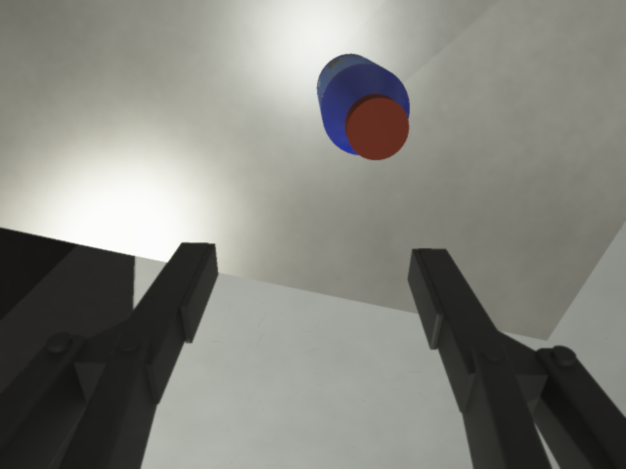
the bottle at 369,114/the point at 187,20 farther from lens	the point at 187,20
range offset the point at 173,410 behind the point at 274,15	18 cm
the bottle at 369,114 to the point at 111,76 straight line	23 cm
